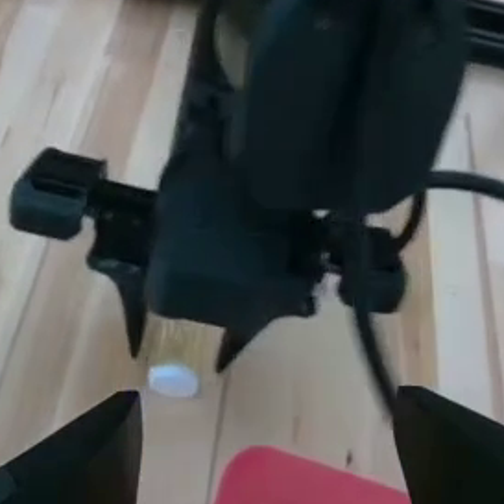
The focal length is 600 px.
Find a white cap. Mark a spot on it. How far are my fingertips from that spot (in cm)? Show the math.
Where the fingertips would meet: pixel (266, 414), depth ≈ 11.0 cm
White cap: pixel (174, 381), depth ≈ 34.5 cm
Ahead = object depth - fingertip depth = 34.5 - 11.0 = 23.5 cm
Right of the fingertips ≈ -3.1 cm
Down from the fingertips ≈ 2.2 cm
Straight-line distance = √(ahead² + right² + down²) = √(23.5² + (-3.1)² + 2.2²) = 23.8 cm
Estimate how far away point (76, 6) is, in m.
0.499
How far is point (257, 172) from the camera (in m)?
0.173
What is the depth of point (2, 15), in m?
0.479
